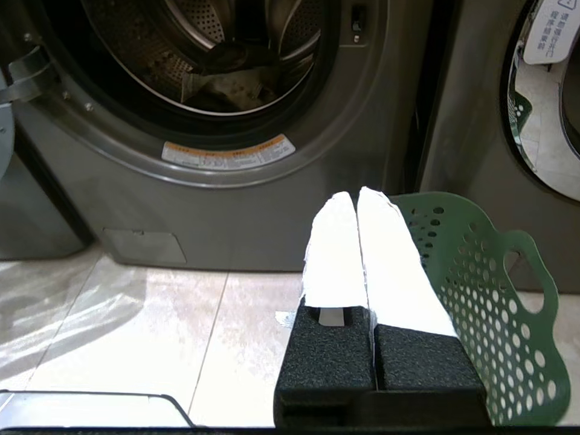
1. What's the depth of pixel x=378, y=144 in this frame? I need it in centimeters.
About 66.4 cm
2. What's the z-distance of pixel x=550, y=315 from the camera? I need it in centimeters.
About 47.2 cm
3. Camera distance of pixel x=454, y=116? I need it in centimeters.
About 58.6 cm
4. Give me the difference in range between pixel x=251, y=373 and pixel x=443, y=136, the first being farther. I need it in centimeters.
About 17.3 cm
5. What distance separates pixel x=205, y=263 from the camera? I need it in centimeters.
About 93.7 cm
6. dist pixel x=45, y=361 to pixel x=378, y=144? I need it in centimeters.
About 81.0 cm
